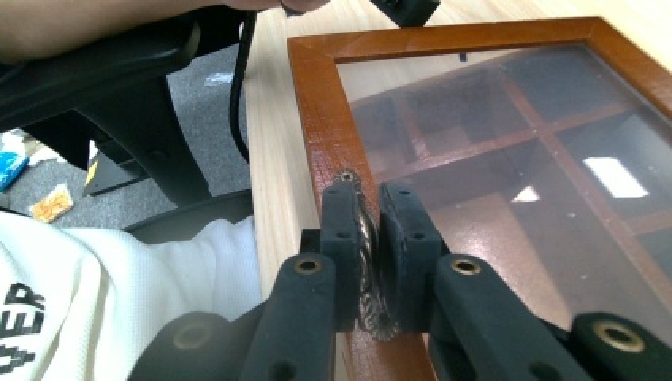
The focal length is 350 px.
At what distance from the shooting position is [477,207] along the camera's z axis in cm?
15.7

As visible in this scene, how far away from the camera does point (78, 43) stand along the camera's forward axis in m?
0.320

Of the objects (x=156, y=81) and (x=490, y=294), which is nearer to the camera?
(x=490, y=294)

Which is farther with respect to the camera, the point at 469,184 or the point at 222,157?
the point at 222,157

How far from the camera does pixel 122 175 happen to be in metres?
1.335

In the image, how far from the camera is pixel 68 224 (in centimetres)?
127.9

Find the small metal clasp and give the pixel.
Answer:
(365, 262)

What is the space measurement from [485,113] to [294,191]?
0.151m

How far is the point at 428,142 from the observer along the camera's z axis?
175 millimetres

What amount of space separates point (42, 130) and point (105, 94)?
3.321 feet

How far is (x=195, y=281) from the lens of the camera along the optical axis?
0.326 meters

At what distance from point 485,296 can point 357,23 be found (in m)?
0.377

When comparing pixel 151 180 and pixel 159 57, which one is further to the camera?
pixel 151 180

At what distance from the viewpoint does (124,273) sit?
291 mm

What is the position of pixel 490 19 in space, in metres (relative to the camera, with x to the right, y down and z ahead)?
(0.150, -0.165, 0.329)

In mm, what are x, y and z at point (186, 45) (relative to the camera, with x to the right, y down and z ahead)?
(-138, -136, 319)

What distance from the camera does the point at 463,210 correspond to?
0.511ft
